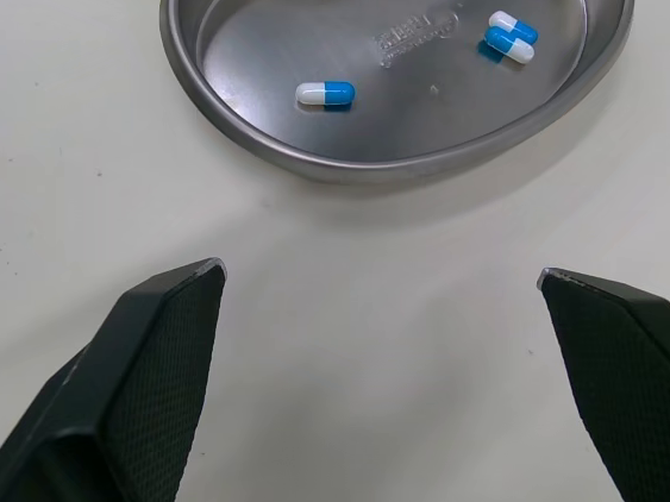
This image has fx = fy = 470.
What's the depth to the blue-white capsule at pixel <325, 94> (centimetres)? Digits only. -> 16.4
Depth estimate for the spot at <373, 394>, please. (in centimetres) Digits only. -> 14.0
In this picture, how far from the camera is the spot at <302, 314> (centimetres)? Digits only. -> 15.0
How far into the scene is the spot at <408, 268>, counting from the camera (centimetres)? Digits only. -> 15.8
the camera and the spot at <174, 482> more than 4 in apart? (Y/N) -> N
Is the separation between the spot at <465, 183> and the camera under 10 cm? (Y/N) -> N
